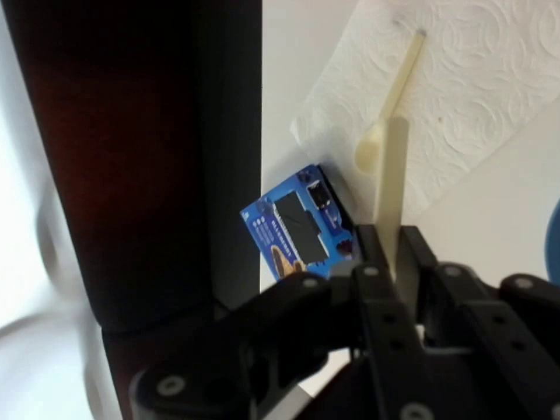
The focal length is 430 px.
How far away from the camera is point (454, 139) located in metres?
0.368

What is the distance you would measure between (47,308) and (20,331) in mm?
82

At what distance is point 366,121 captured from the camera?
426mm

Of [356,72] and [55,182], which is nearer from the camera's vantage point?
[356,72]

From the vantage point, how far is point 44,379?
129.0cm

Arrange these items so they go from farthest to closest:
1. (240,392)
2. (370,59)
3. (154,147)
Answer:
(154,147) → (370,59) → (240,392)

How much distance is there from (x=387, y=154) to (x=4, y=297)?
1.226m

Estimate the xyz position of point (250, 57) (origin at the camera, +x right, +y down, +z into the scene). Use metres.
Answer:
(-0.055, -0.294, 0.831)

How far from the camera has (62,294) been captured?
1.221 m

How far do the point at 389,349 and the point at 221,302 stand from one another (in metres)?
1.277

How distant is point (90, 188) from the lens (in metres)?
0.969

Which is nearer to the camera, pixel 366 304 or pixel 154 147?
pixel 366 304

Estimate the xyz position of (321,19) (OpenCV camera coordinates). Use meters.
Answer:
(0.042, -0.190, 0.427)

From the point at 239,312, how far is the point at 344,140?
369 mm

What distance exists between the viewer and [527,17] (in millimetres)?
297

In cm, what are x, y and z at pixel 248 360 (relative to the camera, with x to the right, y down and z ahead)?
(-0.7, 3.3, 9.3)

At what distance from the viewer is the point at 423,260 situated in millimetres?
136

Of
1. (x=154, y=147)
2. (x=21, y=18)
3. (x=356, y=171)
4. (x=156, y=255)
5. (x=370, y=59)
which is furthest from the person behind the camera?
(x=156, y=255)

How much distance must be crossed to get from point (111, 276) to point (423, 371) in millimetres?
1134

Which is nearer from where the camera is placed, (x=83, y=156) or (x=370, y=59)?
(x=370, y=59)

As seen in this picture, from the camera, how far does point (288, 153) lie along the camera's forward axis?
20.70 inches

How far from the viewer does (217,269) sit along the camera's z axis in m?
1.262

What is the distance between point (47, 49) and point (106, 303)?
0.644 m
